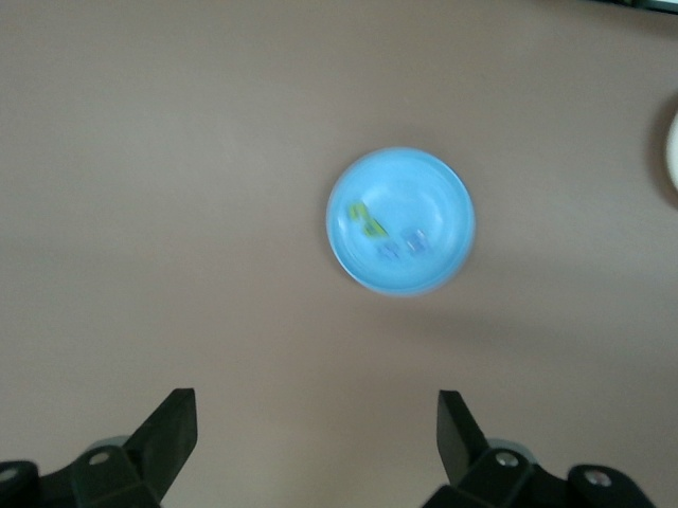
What is the depth value of the surface at 144,338? I need it in cm.
Answer: 61.6 centimetres
Distance of the surface at 543,356 from the lens? I need it in cm.
Answer: 61.3 centimetres
delta depth the surface at 10,309 vs the surface at 193,432? I need it in cm.
Answer: 46.5 centimetres
How far does the camera sit from the surface at 450,454? I need it in cm.
Answer: 13.2 centimetres
So how far away from us is the surface at 356,50 in this picture? I need it in cm.
Answer: 56.1 centimetres
How far is the surface at 353,107 from where the picture was taken? I need it in cm.
Answer: 57.1 centimetres
how far is the surface at 10,309 from the surface at 193,432 in real life
I need it in cm.
Answer: 64.5 centimetres
